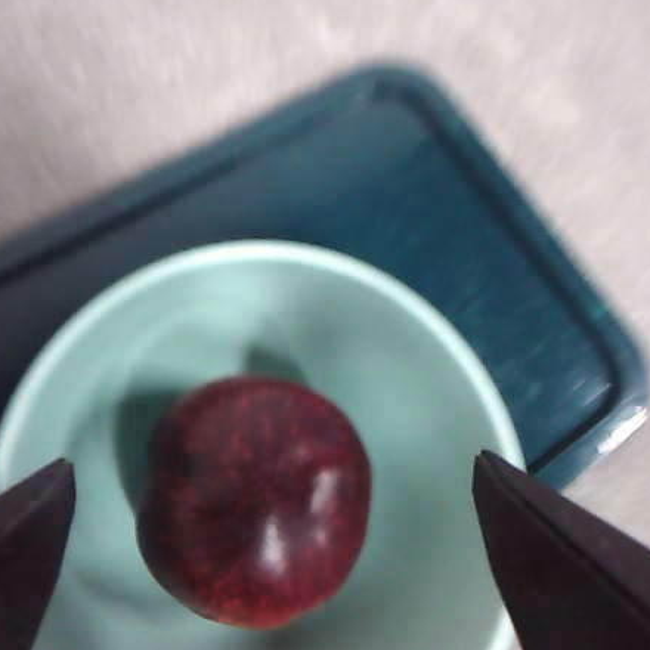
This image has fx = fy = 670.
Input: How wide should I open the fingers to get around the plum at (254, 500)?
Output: Roughly 5.4 cm
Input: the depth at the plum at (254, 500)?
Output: Roughly 14.8 cm
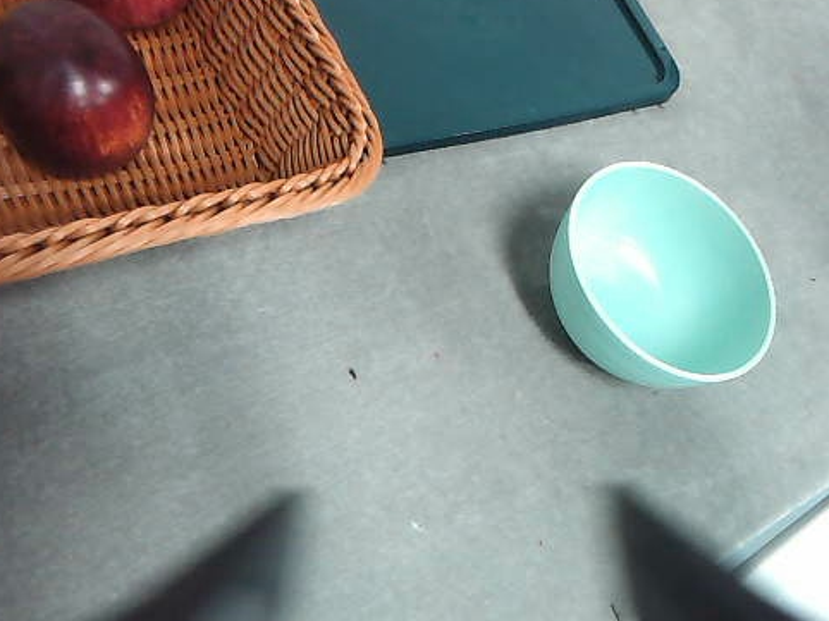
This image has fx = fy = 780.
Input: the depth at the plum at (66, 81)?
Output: Roughly 28.1 cm
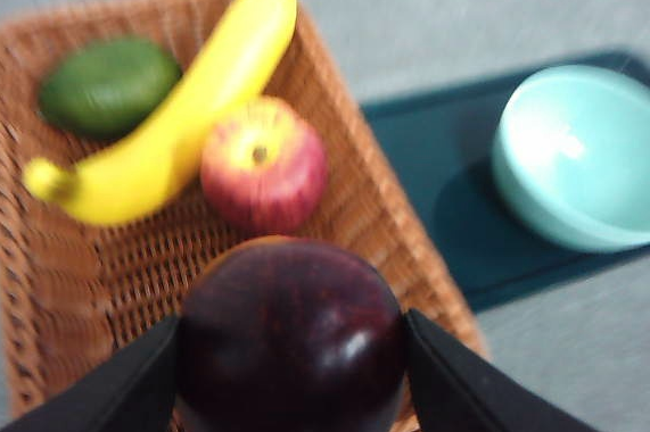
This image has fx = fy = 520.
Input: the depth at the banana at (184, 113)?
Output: Roughly 29.5 cm
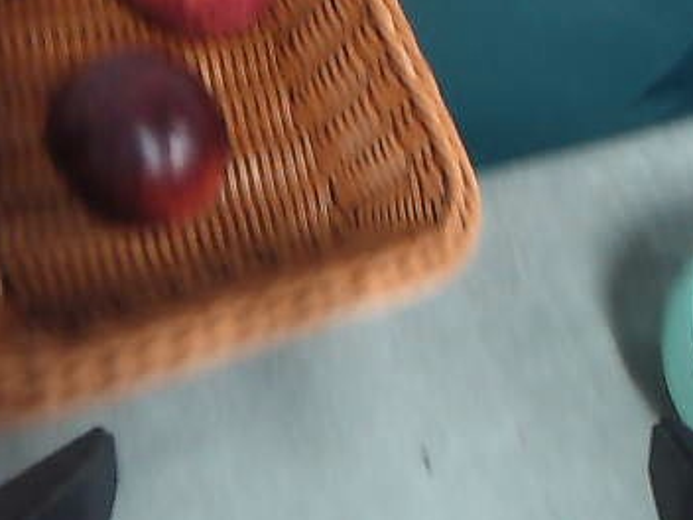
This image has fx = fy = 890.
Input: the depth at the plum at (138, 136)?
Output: Roughly 28.6 cm
